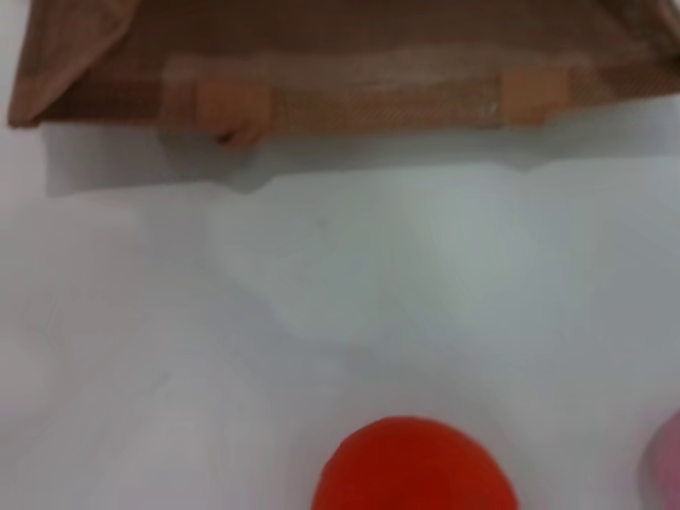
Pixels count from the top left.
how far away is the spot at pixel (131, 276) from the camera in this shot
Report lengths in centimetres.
31.9 centimetres, roughly.

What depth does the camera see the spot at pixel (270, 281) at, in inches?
It's roughly 12.9 inches from the lens.

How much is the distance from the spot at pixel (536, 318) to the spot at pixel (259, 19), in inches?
It's about 8.5 inches.

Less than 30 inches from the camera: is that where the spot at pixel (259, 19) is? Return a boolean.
True

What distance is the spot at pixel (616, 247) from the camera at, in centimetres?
Roughly 36.1 centimetres.

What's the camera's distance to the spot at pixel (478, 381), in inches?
Close to 12.6 inches.

